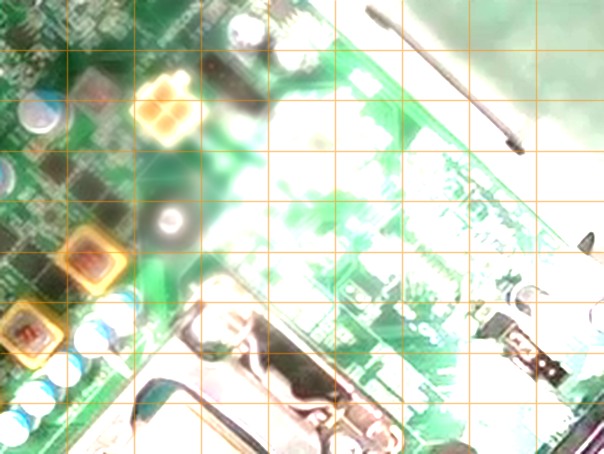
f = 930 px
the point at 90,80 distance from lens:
17 centimetres
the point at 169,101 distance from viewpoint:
17 centimetres
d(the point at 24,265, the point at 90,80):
4 centimetres
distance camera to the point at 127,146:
18 centimetres
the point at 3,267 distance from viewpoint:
18 centimetres
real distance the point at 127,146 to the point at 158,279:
3 centimetres
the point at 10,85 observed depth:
18 centimetres
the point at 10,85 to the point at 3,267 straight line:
4 centimetres
